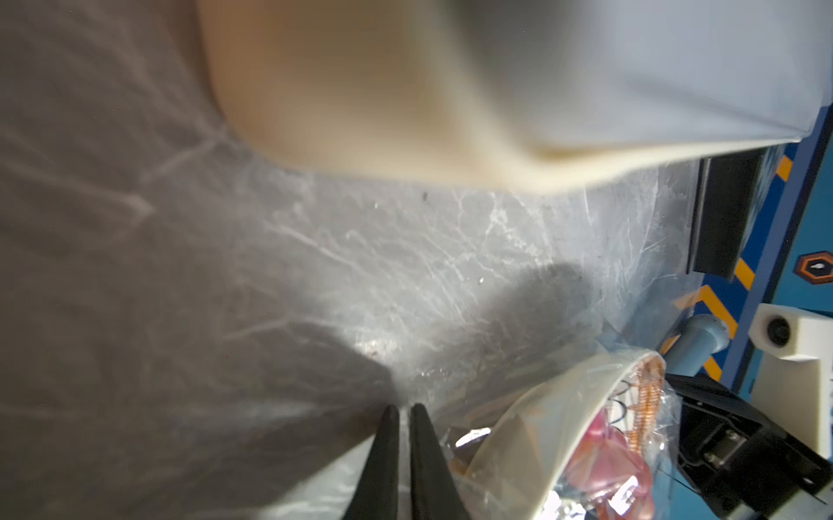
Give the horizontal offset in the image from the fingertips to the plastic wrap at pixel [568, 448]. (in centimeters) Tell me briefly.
About 5.1 centimetres to the right, I think.
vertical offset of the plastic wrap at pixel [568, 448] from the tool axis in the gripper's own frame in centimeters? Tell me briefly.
Approximately 0.6 centimetres down.
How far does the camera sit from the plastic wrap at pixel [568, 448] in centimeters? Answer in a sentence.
That's 9.3 centimetres.
